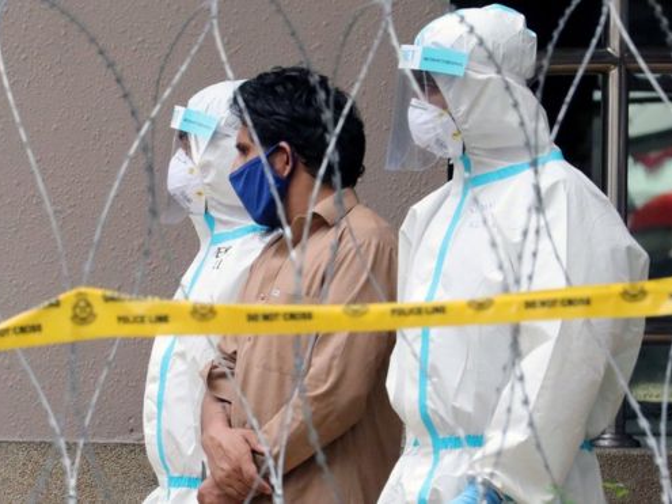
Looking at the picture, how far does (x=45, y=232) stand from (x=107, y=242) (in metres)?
0.24

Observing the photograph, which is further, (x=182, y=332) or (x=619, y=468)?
(x=619, y=468)

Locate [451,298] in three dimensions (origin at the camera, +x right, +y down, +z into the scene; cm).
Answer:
(22, 9, 721)

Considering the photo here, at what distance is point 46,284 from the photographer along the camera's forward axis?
39.0 feet

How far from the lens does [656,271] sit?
458 inches

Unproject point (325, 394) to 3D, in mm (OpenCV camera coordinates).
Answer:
(-22, 295, 7739)

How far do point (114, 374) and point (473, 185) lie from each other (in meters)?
4.26

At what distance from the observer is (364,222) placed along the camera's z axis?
8.17 m

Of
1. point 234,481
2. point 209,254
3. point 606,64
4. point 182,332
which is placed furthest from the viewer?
point 606,64

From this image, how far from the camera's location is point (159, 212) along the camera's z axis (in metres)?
10.7

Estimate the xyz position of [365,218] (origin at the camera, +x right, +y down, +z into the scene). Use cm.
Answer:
(7, -7, 821)

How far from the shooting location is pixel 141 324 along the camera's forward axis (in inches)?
211

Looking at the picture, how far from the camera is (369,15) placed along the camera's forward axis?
11.5m

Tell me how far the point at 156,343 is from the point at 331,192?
94cm

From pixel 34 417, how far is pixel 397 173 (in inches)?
56.1

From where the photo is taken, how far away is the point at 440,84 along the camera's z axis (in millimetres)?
7627

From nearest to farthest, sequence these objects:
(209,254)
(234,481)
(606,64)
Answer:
1. (234,481)
2. (209,254)
3. (606,64)

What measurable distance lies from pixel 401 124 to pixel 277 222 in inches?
14.3

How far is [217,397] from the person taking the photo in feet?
27.8

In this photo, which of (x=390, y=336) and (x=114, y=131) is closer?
(x=390, y=336)

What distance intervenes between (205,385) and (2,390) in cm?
335

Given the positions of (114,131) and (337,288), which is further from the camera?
(114,131)

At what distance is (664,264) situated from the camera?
11.7m
